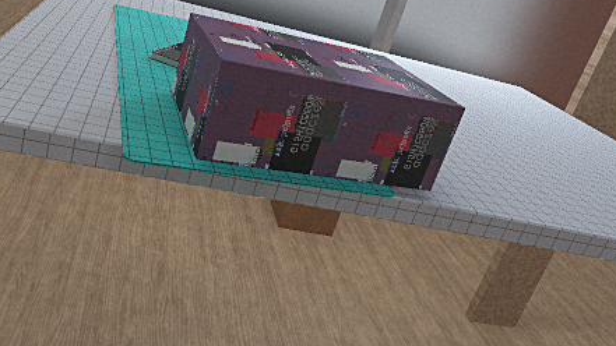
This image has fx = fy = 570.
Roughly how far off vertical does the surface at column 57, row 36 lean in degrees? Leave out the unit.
90
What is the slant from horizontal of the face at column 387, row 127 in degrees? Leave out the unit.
90
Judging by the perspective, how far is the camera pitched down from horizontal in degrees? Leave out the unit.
23
